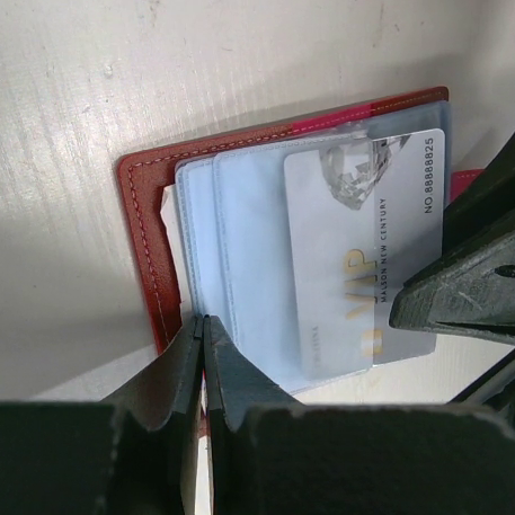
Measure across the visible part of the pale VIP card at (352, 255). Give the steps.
Real size ≈ 5.2 cm
Edges: (293, 261), (439, 248)
Apparent size = √((439 - 293)² + (261 - 248)²) = 147 px
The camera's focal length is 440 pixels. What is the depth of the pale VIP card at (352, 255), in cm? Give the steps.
Distance from the camera = focal length · real size / apparent size = 440 · 5.2 / 147 = 15.6 cm
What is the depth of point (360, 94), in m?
0.168
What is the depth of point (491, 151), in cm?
22.4
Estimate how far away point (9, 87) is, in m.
0.107
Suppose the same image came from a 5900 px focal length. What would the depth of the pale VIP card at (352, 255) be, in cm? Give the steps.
Distance from the camera = focal length · real size / apparent size = 5900 · 5.2 / 147 = 208.7 cm
